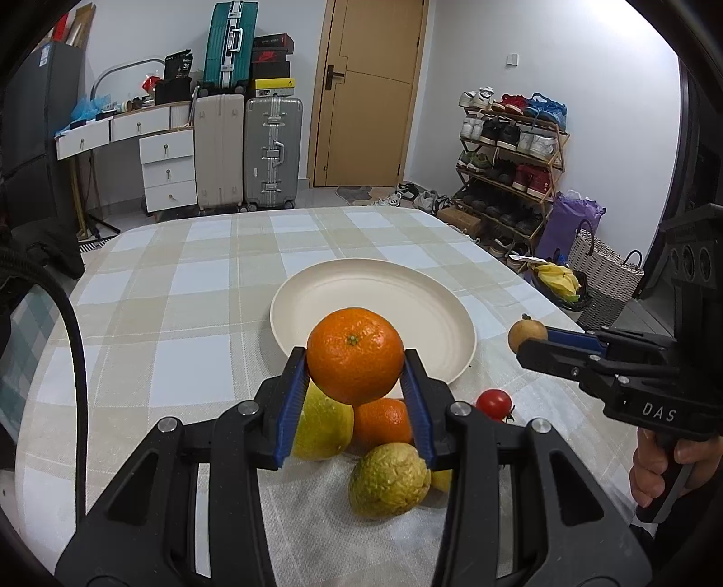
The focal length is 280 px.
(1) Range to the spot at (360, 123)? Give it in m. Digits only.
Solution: 2.98
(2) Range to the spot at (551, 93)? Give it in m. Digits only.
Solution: 1.45
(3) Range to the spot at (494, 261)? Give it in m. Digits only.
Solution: 0.56
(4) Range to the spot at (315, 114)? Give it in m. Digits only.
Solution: 2.71
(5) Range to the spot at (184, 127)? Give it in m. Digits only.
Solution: 1.39
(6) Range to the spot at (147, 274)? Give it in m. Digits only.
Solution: 0.36
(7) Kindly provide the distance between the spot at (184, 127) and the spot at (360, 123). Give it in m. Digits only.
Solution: 2.20
